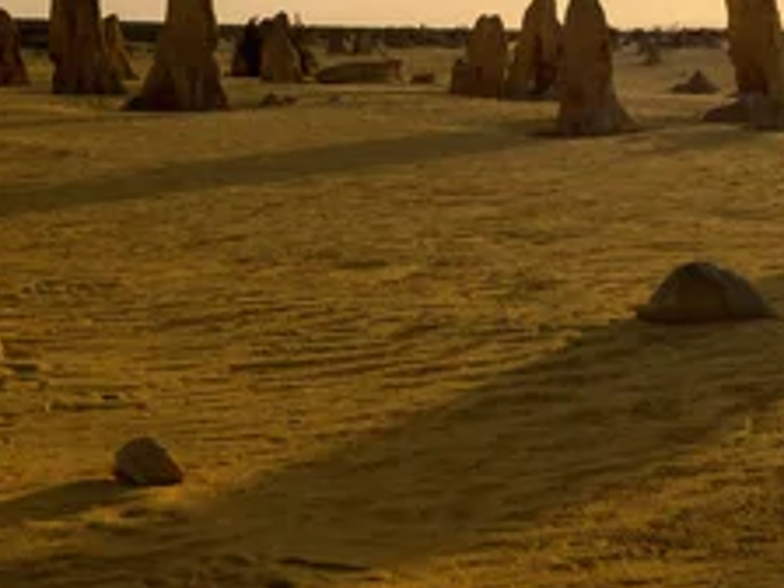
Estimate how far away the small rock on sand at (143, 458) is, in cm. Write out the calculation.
Edge pixels: (111, 472), (184, 472)
Actual size ≈ 31.5 cm
Size in pixels = 184 - 111 = 73 px
Focal length ≈ 1470 px
Distance from the camera = focal length · actual size / size in pixels = 1470 · 31.5 / 73 = 634.3 cm
